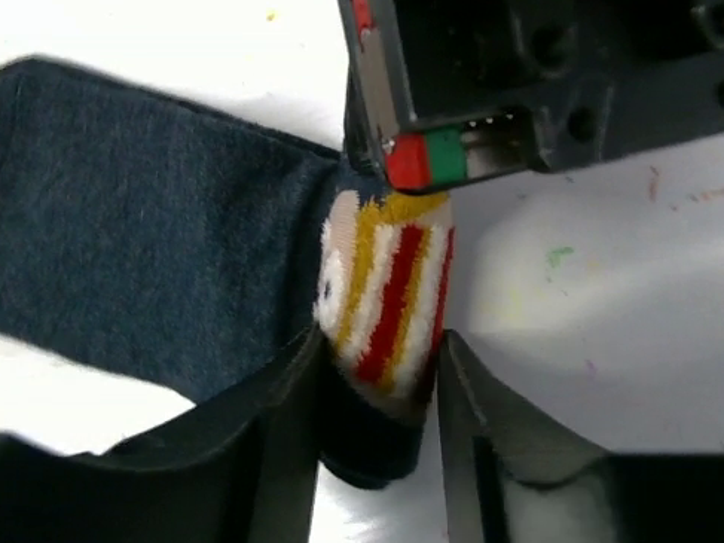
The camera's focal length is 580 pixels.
Along the direction of approach, how far does the dark navy sock seen at (112,244) lie ahead of the tips? Roughly is fine. Write numbers in words.
Three centimetres.
The dark navy sock seen at (112,244) left of the gripper? (yes/no)
Yes.
